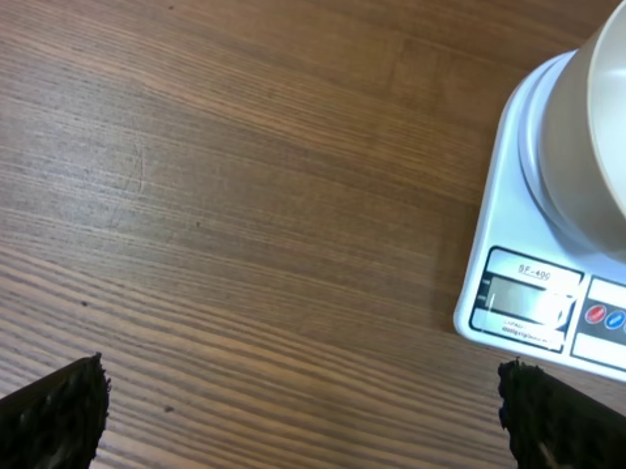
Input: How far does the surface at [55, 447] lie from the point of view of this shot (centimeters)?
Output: ~8.0 centimeters
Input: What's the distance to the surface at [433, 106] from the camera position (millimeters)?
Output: ~299 millimeters
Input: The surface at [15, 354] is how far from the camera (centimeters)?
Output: ~24.8 centimeters
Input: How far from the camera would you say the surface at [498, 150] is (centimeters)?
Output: ~28.0 centimeters
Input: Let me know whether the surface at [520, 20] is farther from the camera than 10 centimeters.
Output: yes
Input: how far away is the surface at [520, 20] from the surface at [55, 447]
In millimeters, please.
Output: ~373 millimeters
